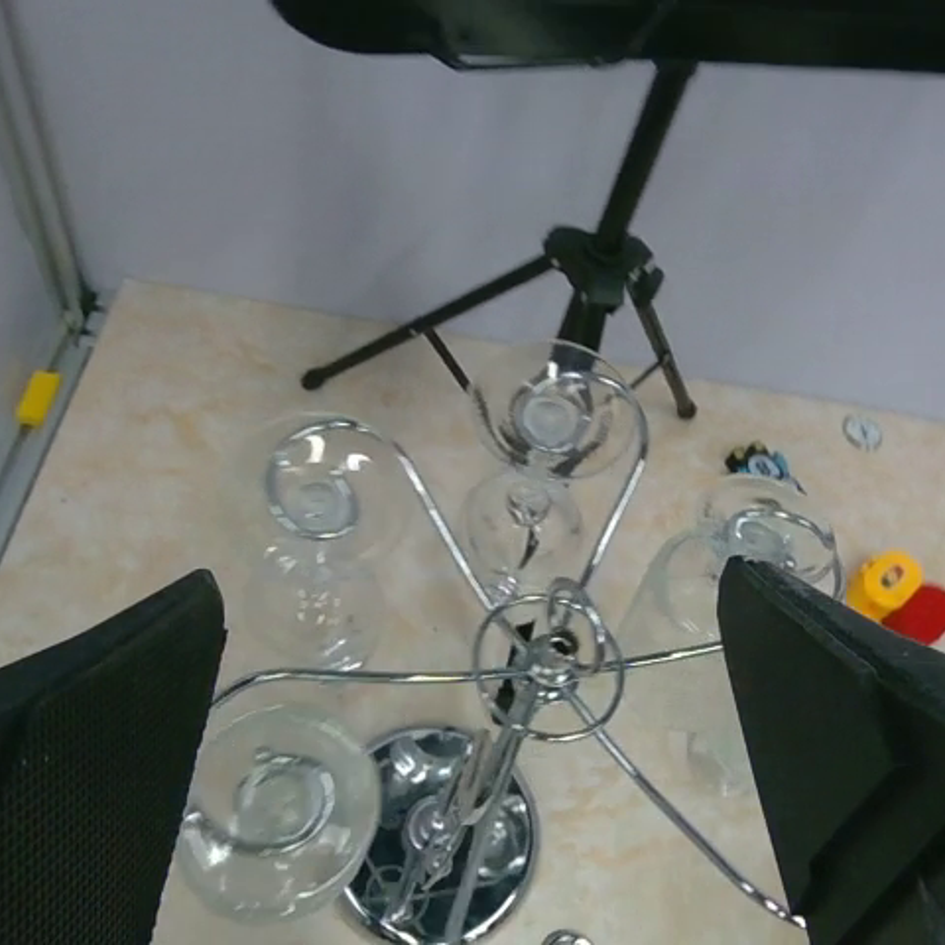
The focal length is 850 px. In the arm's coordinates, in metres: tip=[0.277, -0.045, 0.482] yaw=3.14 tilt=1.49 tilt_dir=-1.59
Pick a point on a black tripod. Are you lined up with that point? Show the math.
Black tripod: at (605, 260)
Going straight down, the gripper lands at: (348, 932)
Offset right in the image: about 0.107 m
Offset up in the image: about 0.325 m
Image right, in the arm's axes = (cos(yaw), sin(yaw)) = (cos(3.14), sin(3.14)) = (-1.000, 0.002)
Image up, in the arm's axes = (-sin(yaw), cos(yaw)) = (-0.002, -1.000)
Move = offset right * image right + offset up * image up = 0.107 * (-1.000, 0.002) + 0.325 * (-0.002, -1.000) = (-0.108, -0.325) m
New position = tip + move = (0.277, -0.045) + (-0.108, -0.325) = (0.169, -0.370) m
Length of the move = sqrt((-0.108)^2 + (-0.325)^2) = 0.342 m
Lined up (within 0.02 m)? 0.342 >= 0.02, so no
